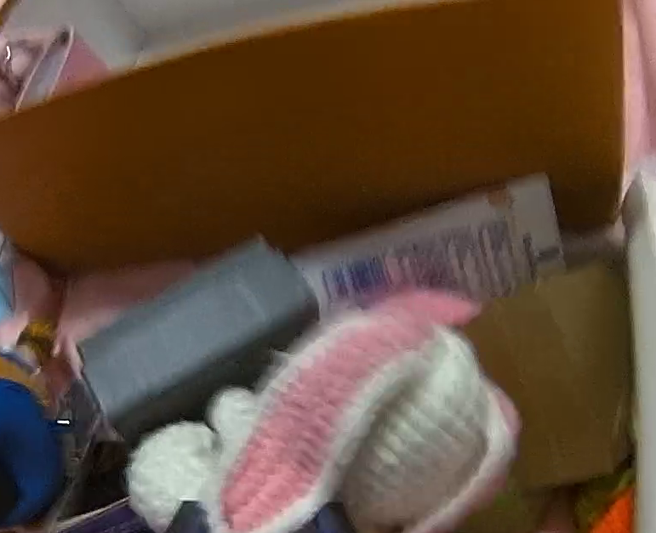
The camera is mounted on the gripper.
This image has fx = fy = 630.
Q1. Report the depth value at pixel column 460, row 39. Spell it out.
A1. Eighteen centimetres.

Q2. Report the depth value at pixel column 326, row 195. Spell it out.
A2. Twenty-six centimetres.

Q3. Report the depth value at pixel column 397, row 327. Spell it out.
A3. Fifteen centimetres.

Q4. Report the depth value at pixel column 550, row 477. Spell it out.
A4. Eighteen centimetres.

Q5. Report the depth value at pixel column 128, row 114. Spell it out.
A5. Twenty-three centimetres.

